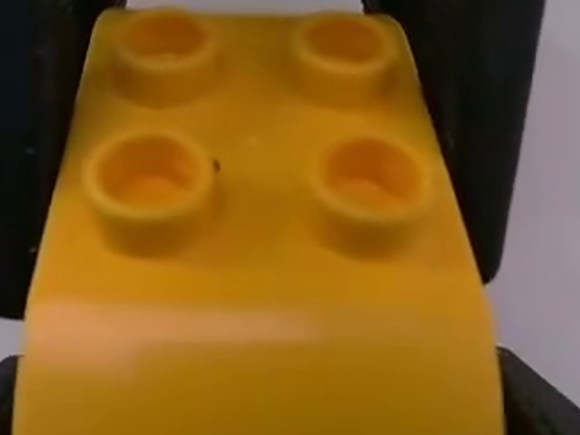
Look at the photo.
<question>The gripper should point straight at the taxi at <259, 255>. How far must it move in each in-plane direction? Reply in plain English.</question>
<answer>0.000 metres to the right and 0.042 metres up, then it's aligned.</answer>
